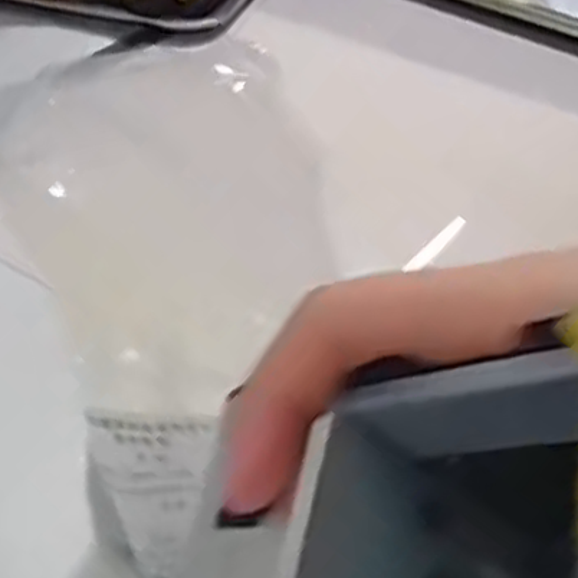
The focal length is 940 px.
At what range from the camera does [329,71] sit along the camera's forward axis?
69.8 cm

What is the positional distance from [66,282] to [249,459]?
16.7 cm

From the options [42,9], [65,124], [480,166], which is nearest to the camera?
[65,124]

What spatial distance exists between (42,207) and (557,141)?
46.9cm

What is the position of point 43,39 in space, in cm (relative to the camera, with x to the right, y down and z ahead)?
(-20.7, -21.1, 77.4)

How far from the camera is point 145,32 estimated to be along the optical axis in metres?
0.749

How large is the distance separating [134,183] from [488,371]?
18.8cm

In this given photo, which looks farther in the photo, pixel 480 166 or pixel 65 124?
pixel 480 166

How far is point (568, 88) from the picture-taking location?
83.0 cm

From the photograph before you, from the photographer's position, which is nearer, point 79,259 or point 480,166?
point 79,259

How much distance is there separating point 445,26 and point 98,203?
61.1 cm

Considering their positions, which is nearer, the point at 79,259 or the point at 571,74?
the point at 79,259

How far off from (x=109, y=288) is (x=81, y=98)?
0.067 metres

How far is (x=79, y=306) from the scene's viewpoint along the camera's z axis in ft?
1.082

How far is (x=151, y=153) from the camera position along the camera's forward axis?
0.325 m

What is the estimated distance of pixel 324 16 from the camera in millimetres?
923

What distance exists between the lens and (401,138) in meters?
0.687

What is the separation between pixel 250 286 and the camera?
0.332 meters

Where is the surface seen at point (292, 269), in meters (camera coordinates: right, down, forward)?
(0.001, -0.007, 0.331)

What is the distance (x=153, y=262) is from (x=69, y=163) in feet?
0.148

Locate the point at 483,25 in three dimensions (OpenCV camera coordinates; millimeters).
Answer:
(170, -232, 834)

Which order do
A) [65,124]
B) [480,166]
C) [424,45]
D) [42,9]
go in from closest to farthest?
1. [65,124]
2. [480,166]
3. [42,9]
4. [424,45]

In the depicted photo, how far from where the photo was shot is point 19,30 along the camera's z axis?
0.773m
